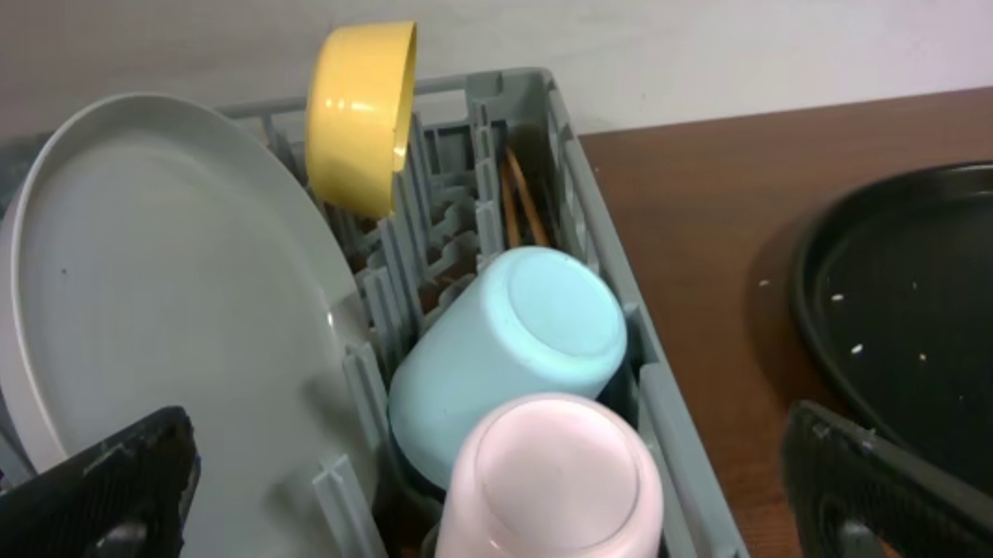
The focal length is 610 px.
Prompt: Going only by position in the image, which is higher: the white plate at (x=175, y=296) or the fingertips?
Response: The white plate at (x=175, y=296) is higher in the image.

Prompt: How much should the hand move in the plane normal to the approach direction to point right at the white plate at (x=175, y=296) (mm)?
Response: You'd move 116 millimetres to the left and 50 millimetres down.

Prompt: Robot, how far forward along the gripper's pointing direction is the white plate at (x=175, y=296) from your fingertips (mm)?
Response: 117 millimetres more.

